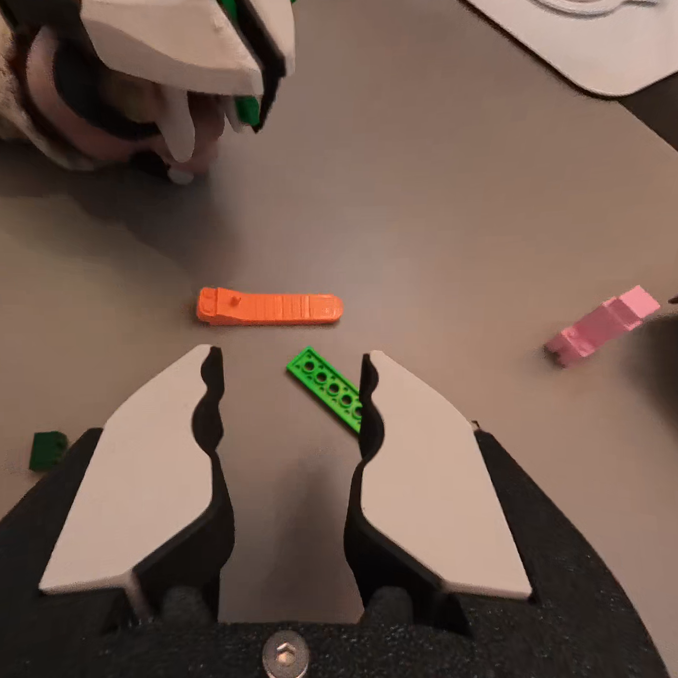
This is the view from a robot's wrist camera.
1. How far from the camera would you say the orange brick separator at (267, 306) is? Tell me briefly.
Estimated at 0.200 m.
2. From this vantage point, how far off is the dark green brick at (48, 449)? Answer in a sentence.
That's 0.149 m.
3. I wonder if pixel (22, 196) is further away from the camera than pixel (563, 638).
yes
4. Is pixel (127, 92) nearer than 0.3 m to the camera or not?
yes
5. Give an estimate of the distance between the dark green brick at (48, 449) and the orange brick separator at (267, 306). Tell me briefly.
About 0.118 m.
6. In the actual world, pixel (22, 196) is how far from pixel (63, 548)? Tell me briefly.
~0.239 m
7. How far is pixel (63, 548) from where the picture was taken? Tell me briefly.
0.057 m.
